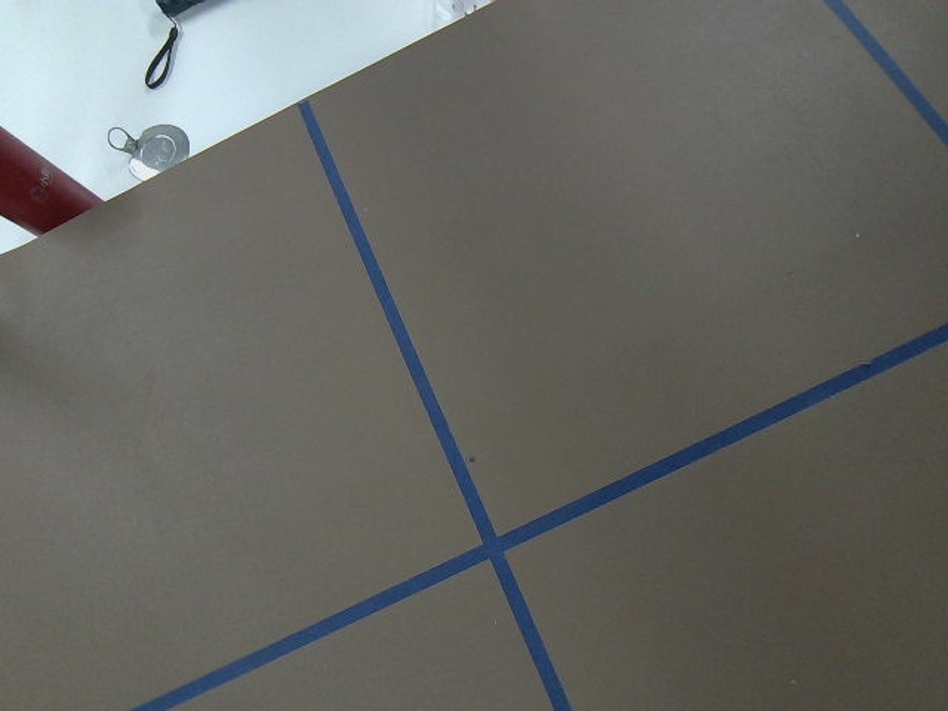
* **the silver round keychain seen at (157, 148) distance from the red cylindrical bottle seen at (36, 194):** 16.9 centimeters.
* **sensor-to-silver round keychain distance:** 72.9 centimeters.
